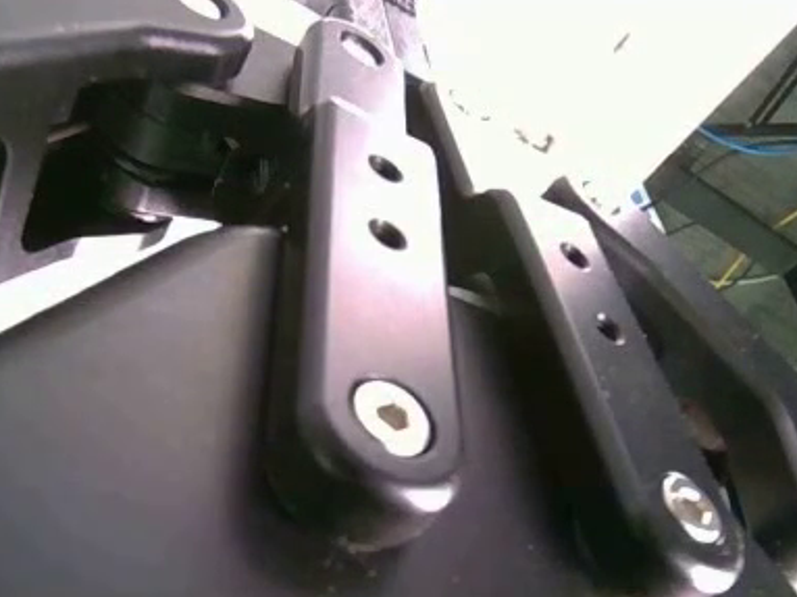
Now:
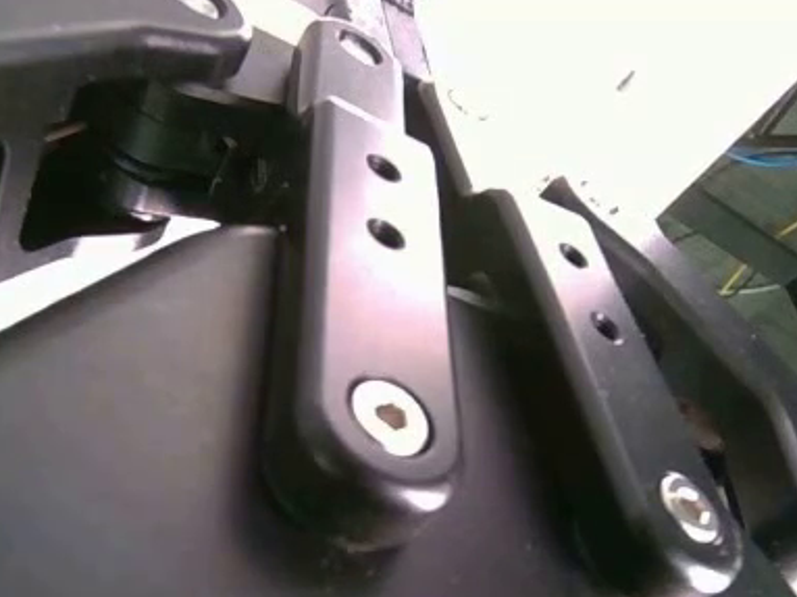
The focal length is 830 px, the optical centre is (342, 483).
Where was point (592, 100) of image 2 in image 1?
[582, 56]
